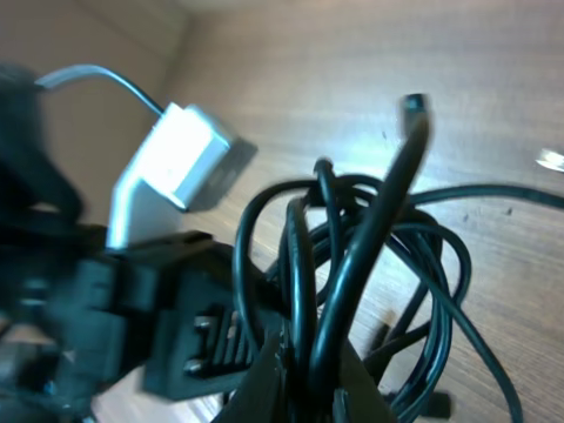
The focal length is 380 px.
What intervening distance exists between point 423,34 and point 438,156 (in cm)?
15.3

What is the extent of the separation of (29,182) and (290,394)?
6.62 inches

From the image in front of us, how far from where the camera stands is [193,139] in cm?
16.0

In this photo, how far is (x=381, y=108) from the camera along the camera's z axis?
0.43 metres

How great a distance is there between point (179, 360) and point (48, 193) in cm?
10.3

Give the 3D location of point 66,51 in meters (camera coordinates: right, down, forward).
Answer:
(-0.397, -0.297, 0.732)

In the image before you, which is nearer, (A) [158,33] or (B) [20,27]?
(B) [20,27]

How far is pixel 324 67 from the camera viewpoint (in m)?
0.52

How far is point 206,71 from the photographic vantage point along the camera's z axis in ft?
2.42

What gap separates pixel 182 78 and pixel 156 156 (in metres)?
0.70

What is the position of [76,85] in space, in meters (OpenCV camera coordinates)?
(-0.390, -0.242, 0.756)

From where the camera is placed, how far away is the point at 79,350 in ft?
0.50

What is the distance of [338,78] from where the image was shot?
0.49 meters

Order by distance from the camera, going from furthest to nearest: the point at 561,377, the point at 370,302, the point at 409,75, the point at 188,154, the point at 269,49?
the point at 269,49
the point at 409,75
the point at 370,302
the point at 561,377
the point at 188,154

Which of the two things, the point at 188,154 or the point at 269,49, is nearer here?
the point at 188,154

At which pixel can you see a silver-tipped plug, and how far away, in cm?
(557, 161), 29.8 cm

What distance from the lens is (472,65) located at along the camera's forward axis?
37.0cm

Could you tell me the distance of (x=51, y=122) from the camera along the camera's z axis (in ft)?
2.46
